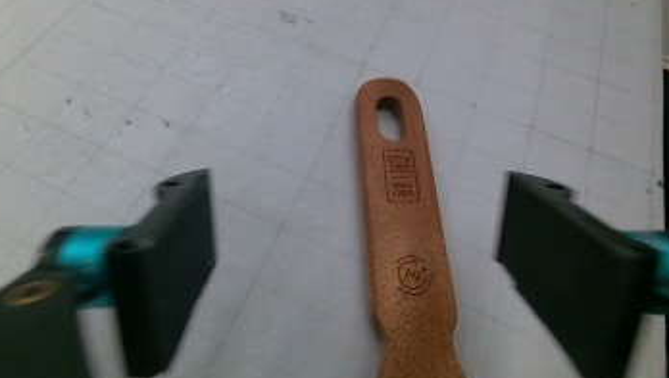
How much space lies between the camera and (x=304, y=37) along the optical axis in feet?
0.583

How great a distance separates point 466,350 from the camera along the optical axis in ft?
0.415

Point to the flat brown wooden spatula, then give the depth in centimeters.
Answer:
(406,263), 12.8 centimeters

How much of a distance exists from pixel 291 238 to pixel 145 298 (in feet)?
0.234

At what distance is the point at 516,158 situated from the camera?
0.528ft

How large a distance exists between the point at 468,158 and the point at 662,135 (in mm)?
86

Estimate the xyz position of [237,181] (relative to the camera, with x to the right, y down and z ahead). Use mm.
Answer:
(-34, -3, 143)

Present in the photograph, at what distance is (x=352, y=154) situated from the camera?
0.154 m

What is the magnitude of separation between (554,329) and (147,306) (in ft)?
0.244

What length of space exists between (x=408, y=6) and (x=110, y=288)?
0.177 metres

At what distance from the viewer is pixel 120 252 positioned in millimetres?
65

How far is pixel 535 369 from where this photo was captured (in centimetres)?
12.6

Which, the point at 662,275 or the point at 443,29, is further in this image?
the point at 443,29

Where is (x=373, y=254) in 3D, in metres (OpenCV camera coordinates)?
(0.012, 0.020, 0.129)

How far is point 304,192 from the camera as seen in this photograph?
0.144 meters

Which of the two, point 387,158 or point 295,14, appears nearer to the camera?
point 387,158

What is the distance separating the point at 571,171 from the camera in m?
0.161

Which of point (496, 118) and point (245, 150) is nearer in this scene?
point (245, 150)
